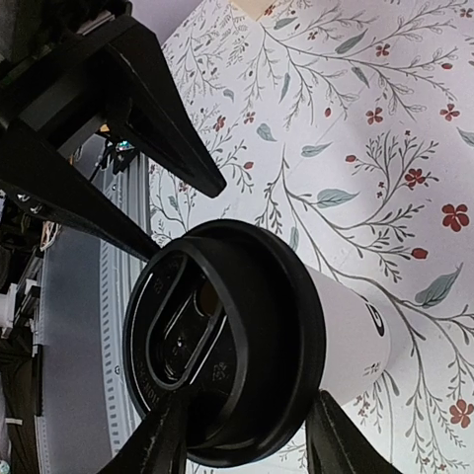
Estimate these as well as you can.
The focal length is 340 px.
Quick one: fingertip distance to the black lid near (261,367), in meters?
around 0.021m
